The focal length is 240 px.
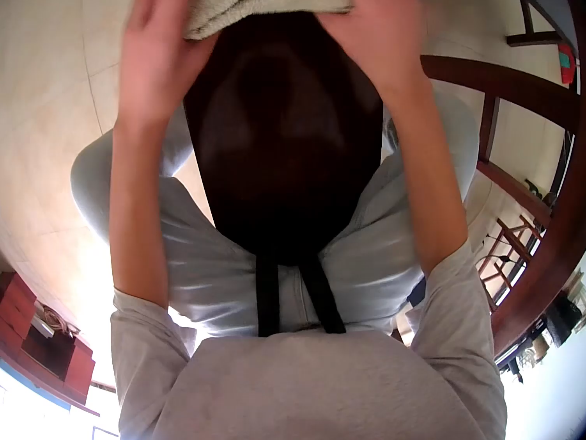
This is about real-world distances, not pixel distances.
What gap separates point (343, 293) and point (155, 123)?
31.0cm

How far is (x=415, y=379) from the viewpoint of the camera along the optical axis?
177 mm

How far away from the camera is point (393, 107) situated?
0.19m

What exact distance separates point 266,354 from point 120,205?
22.7cm

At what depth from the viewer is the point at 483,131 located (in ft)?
2.15

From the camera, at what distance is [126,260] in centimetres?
21.4

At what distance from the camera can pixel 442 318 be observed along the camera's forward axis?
22.0cm

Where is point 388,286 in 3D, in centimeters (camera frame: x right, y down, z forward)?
(15.0, 10.3, 34.5)

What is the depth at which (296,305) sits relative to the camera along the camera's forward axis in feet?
1.10

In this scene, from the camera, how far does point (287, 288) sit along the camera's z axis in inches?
13.30

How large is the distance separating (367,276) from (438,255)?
0.11 m

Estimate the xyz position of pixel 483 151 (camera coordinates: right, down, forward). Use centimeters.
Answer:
(74.2, -25.2, 68.2)

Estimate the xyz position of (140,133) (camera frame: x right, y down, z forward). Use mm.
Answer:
(-123, -70, 157)

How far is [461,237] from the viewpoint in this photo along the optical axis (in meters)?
0.24

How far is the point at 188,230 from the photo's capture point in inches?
11.27
